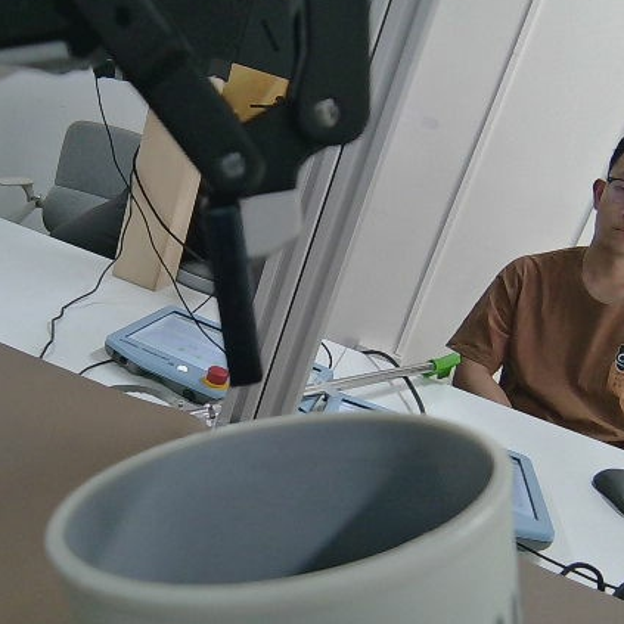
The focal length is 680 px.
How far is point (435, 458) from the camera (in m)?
0.146
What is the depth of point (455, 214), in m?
2.341
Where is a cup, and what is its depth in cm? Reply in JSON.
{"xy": [298, 556], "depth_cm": 16.1}
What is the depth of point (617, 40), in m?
2.089
